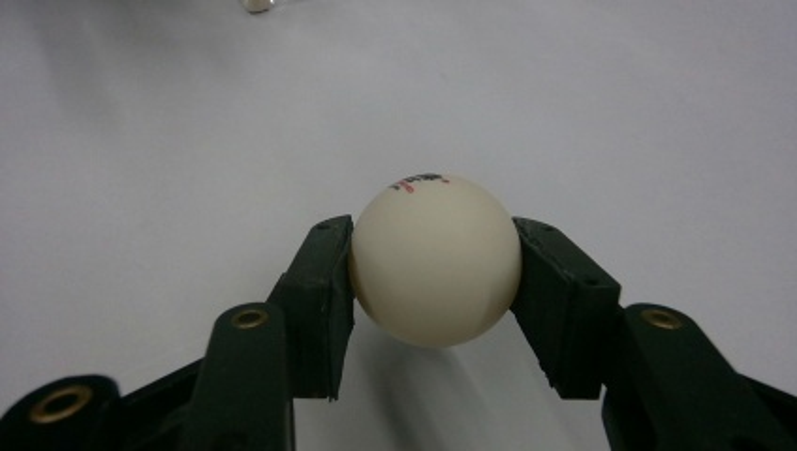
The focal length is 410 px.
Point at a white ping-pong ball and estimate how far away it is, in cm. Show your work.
Pixel: (435, 265)
Edge pixels: (436, 175), (436, 346)
Size in pixels = 346 - 175 = 171 px
Actual size: about 3.1 cm
Depth = focal length * actual size / size in pixels = 410 * 3.1 / 171 = 7.4 cm
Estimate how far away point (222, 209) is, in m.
0.144
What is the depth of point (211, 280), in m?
0.131
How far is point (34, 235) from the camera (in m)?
0.133
